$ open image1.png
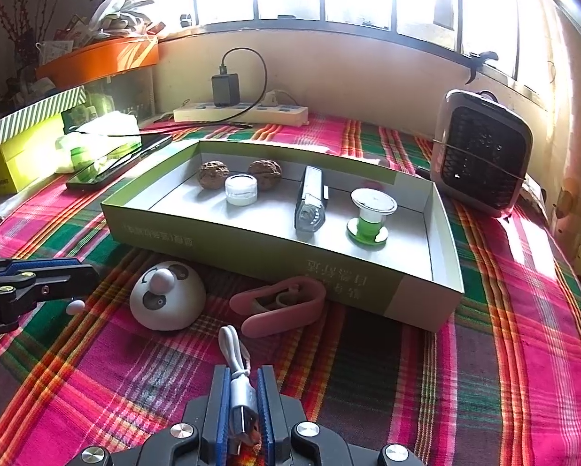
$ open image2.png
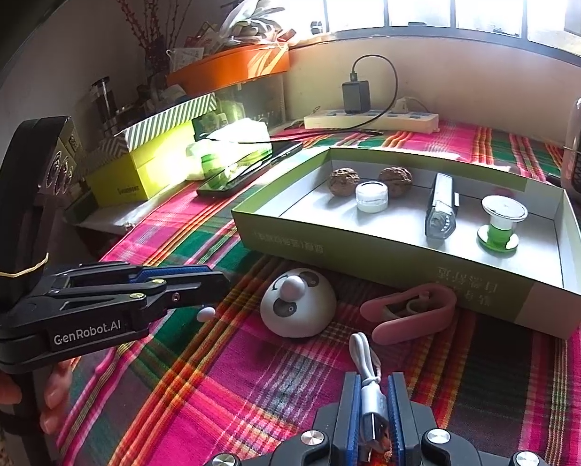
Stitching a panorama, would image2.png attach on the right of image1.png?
No
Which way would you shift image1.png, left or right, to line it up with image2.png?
Right
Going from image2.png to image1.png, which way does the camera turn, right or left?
Right
